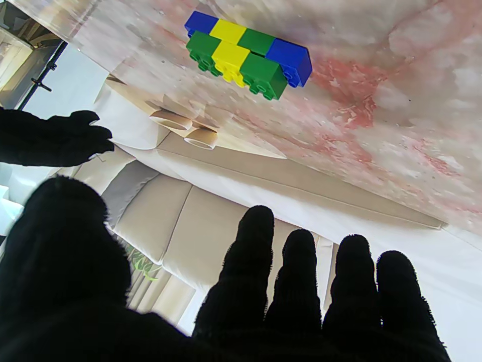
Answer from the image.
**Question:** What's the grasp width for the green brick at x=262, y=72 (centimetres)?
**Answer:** About 4.1 centimetres across.

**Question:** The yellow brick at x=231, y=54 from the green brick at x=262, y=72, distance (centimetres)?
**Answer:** Around 3.6 centimetres, point to point.

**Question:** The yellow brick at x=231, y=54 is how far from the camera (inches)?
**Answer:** About 9.4 inches from the camera.

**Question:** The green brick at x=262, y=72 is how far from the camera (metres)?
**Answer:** Roughly 0.227 metres from the viewpoint.

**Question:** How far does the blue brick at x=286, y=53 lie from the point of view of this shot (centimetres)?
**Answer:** Roughly 22.5 centimetres from the viewpoint.

